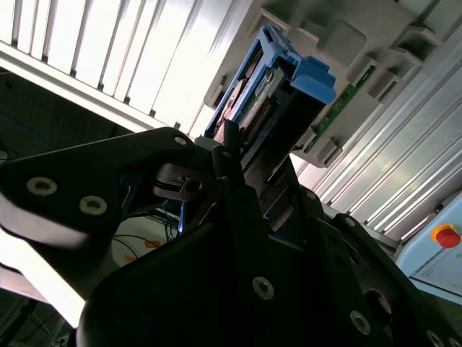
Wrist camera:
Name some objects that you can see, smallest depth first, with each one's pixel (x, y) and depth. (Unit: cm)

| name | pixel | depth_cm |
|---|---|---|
| green circuit board | [351, 90] | 35.6 |
| red emergency stop button | [446, 235] | 42.7 |
| light blue control box | [434, 270] | 48.9 |

